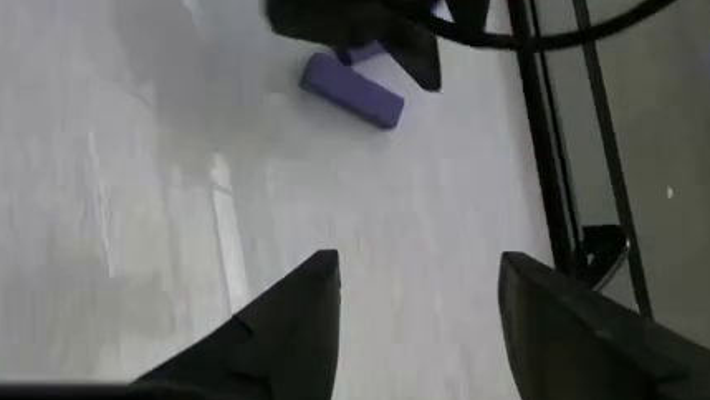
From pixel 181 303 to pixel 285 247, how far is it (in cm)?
7.4

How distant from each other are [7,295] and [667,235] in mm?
2142

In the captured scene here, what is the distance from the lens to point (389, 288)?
1.279 feet

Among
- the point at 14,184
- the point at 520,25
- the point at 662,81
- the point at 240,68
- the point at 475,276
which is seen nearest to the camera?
the point at 14,184

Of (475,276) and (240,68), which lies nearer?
(240,68)

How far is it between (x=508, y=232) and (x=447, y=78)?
0.14 m

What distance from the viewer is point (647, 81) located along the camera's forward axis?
2.06 m

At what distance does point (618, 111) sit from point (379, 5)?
1.99 meters

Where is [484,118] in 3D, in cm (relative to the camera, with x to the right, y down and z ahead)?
(10.9, -6.9, 45.7)

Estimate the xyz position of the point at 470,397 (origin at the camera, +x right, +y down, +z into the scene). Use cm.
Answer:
(8.7, 14.8, 40.7)

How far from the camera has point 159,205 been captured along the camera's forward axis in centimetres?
32.6

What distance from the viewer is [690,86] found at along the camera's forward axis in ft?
7.18

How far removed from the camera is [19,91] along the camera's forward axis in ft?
0.99

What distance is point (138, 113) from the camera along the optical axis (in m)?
0.33

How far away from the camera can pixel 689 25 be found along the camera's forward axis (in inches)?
89.02

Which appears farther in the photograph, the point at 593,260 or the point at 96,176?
the point at 593,260

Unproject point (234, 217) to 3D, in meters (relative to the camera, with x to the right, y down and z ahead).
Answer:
(-0.076, 0.011, 0.346)

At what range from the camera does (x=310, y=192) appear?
1.223 feet

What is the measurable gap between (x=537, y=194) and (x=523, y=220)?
0.03 meters

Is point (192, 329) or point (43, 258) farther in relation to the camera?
point (192, 329)

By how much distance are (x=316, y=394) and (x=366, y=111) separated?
0.32 meters

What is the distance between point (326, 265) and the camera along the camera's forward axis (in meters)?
0.10

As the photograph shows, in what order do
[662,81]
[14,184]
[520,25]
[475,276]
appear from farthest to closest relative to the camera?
[662,81]
[520,25]
[475,276]
[14,184]
